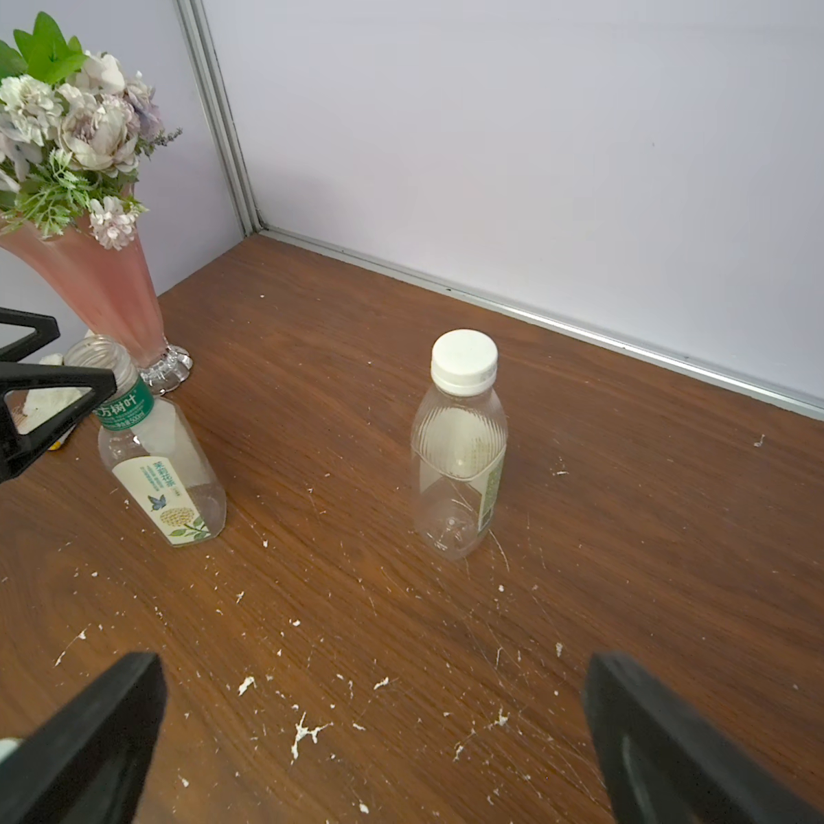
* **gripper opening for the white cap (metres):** 0.039
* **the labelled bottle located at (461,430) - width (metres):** 0.068
